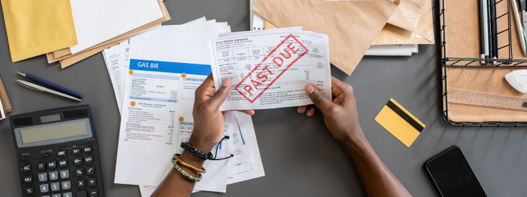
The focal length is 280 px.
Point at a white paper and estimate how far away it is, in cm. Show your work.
Pixel: (162, 107)
Opposite edges: (155, 184), (168, 32)
Span in the image = sqrt((168 - 155)**2 + (184 - 32)**2) = 153 px
Real span ~ 30.4 cm
Distance = focal length * real span / span in the image = 280 * 30.4 / 153 = 55.6 cm
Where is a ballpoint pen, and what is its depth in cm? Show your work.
Pixel: (52, 85)
Opposite edges: (18, 72), (82, 97)
Span in the image = sqrt((82 - 18)**2 + (97 - 72)**2) = 69 px
Real span ~ 13.5 cm
Distance = focal length * real span / span in the image = 280 * 13.5 / 69 = 54.8 cm
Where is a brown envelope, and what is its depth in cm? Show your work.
Pixel: (93, 52)
Opposite edges: (61, 64), (160, 23)
Span in the image = sqrt((160 - 61)**2 + (64 - 23)**2) = 107 px
Real span ~ 21.4 cm
Distance = focal length * real span / span in the image = 280 * 21.4 / 107 = 56.0 cm
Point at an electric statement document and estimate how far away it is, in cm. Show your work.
Pixel: (270, 67)
Opposite edges: (212, 69), (328, 65)
Span in the image = sqrt((328 - 212)**2 + (69 - 65)**2) = 116 px
Real span ~ 20.4 cm
Distance = focal length * real span / span in the image = 280 * 20.4 / 116 = 49.2 cm
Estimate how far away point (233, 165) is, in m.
0.563
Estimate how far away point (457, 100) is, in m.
0.588
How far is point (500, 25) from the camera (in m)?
0.586
